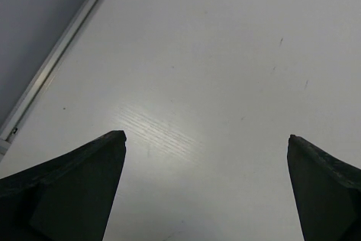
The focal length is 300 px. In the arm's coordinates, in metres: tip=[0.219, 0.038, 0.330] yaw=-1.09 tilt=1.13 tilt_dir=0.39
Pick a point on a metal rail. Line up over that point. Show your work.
Metal rail: at (64, 49)
Where the gripper would land: (171, 164)
Offset right in the image ≈ -0.177 m
Offset up in the image ≈ 0.176 m
Image right, in the arm's axes = (cos(yaw), sin(yaw)) = (cos(-1.09), sin(-1.09)) = (0.462, -0.887)
Image up, in the arm's axes = (-sin(yaw), cos(yaw)) = (0.887, 0.462)
Move = offset right × image right + offset up × image up = -0.177 × (0.462, -0.887) + 0.176 × (0.887, 0.462) = (0.074, 0.238) m
New position = tip + move = (0.219, 0.038) + (0.074, 0.238) = (0.293, 0.276) m
Distance to move = √(0.074² + 0.238²) = 0.249 m
Lined up before the move (within 0.02 m)? 0.249 ≥ 0.02, so no
